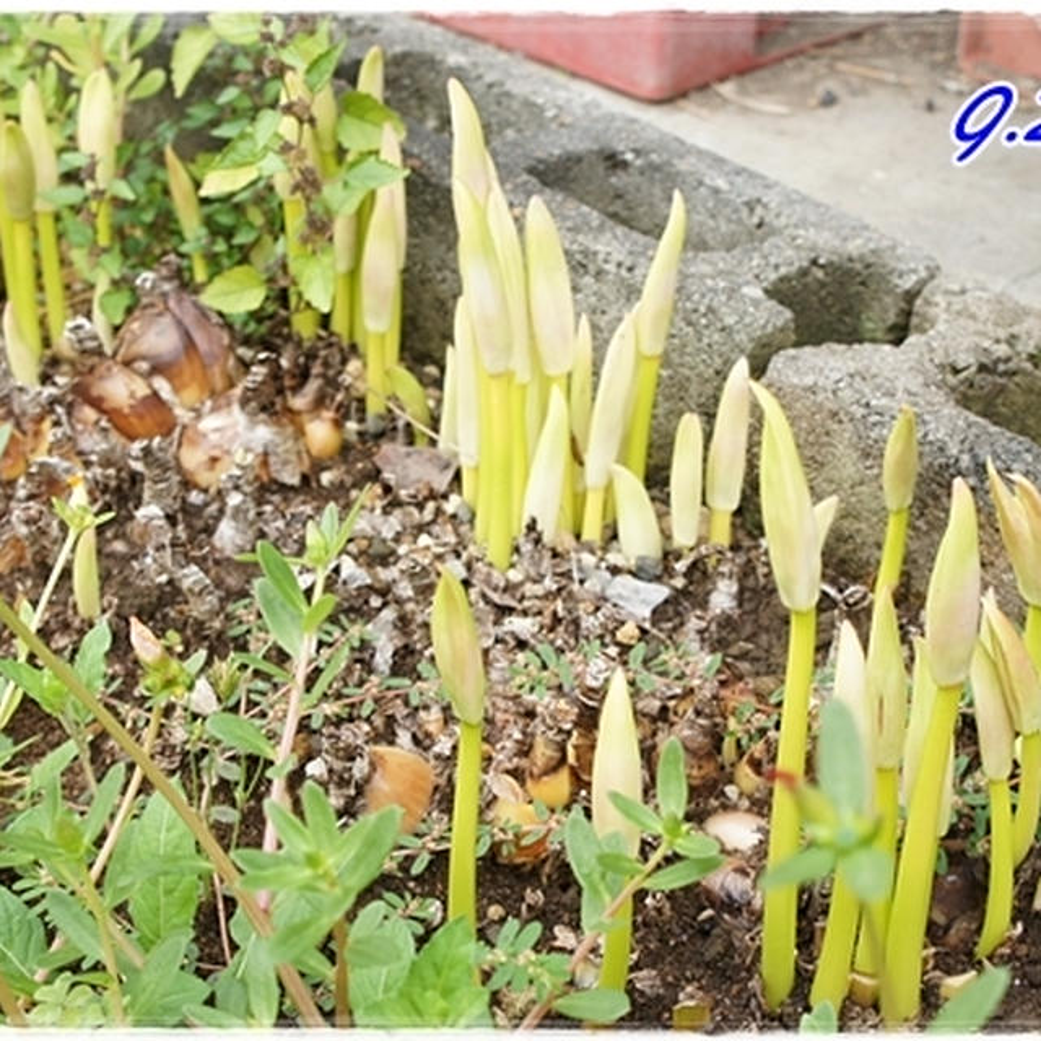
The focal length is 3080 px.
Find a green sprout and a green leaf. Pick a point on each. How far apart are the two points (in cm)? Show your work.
Green sprout: pixel (936, 747), depth ≈ 95.0 cm
Green leaf: pixel (161, 885), depth ≈ 97.5 cm
Gap in the image plane ≈ 24.6 cm
Depth gap = 97.5 - 95.0 = 2.5 cm
Total distance = sqrt(gap in the image plane^2 + depth gap^2) = sqrt(24.6^2 + 2.5^2) = 24.7 cm
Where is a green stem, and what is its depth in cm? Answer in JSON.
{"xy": [786, 807], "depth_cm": 96.9}
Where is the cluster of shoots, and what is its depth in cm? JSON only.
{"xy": [553, 387], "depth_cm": 120.9}
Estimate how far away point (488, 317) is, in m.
1.173
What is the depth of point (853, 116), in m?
1.785
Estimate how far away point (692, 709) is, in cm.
110.9
